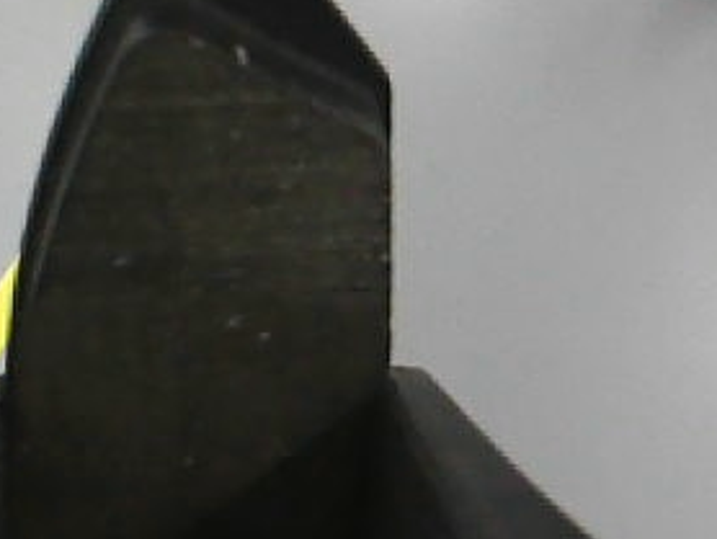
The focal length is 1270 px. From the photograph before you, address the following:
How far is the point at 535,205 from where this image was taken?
201.3 centimetres

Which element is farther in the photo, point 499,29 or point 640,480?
point 499,29

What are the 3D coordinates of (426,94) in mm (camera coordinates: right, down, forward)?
(120, -307, 2242)

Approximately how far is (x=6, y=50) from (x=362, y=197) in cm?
217.4

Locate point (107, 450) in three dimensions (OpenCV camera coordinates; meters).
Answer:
(-0.025, 0.018, 0.125)

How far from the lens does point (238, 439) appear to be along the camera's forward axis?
0.127 metres

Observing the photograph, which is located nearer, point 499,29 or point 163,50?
point 163,50

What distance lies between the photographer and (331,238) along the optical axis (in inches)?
4.82

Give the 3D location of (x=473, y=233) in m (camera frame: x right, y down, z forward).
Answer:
(0.168, -0.054, 1.929)

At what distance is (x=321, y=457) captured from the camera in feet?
0.425

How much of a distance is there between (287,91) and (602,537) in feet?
4.691

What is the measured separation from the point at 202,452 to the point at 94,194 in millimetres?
29

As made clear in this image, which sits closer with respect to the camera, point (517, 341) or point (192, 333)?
point (192, 333)

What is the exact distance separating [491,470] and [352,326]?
2.1cm

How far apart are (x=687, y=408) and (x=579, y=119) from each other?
69.4 cm

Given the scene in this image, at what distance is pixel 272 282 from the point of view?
122 mm

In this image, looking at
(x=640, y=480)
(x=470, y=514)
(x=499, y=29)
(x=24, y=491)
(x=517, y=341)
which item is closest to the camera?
(x=470, y=514)

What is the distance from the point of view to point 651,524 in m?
1.531

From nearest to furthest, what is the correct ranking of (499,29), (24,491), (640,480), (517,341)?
1. (24,491)
2. (640,480)
3. (517,341)
4. (499,29)

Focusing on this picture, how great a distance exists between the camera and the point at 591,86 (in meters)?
2.337

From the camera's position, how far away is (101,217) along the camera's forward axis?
117mm

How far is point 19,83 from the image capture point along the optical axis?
2085mm
